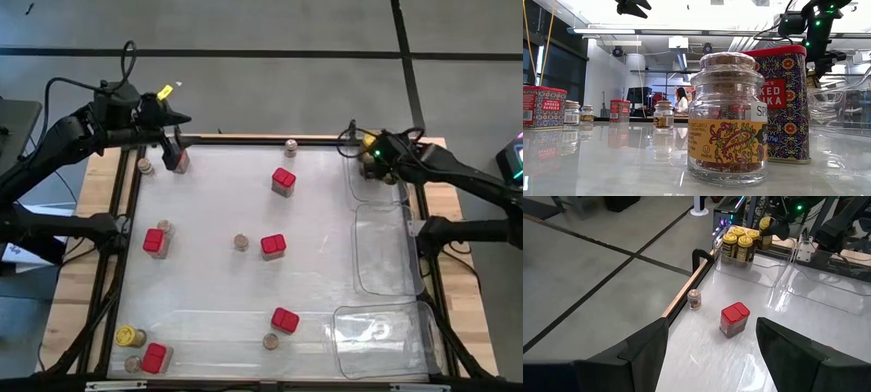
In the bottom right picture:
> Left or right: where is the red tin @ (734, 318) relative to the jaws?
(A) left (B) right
(B) right
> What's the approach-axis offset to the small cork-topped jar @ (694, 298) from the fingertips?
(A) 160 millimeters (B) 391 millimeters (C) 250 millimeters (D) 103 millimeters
(B) 391 millimeters
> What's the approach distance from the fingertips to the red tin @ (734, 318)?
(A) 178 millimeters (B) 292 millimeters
(B) 292 millimeters
